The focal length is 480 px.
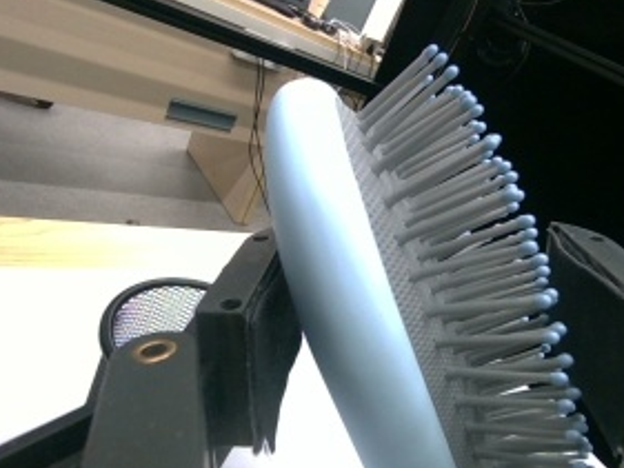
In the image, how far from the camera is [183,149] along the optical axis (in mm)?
2159

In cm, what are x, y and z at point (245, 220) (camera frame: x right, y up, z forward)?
(-23.8, 4.9, 181.9)

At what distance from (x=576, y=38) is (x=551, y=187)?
393mm

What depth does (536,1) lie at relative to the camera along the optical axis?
128.6 cm

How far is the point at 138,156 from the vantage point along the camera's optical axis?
6.403 feet

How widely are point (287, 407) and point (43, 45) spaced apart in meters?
1.214

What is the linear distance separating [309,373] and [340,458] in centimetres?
7.7

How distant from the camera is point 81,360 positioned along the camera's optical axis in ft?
1.082

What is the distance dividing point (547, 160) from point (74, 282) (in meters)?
1.227

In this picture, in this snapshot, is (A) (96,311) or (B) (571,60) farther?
(B) (571,60)

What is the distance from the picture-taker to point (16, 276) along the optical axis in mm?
371

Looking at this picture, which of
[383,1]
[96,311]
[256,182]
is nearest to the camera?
[96,311]

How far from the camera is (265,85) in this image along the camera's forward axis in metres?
1.513

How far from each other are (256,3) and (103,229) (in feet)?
3.906

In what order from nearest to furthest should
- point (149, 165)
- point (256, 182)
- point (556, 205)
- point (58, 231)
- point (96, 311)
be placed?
point (96, 311)
point (58, 231)
point (556, 205)
point (256, 182)
point (149, 165)

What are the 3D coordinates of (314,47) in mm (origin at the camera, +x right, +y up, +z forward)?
(10, 576, 1494)

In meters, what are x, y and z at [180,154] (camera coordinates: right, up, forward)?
(-0.542, 0.337, 2.112)

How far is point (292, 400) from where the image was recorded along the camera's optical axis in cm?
36.9

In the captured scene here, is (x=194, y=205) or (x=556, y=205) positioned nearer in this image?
(x=556, y=205)

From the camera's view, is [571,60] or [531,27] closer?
[571,60]

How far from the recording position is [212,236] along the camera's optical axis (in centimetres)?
55.1

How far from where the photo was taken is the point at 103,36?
126.7 cm

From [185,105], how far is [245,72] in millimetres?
201
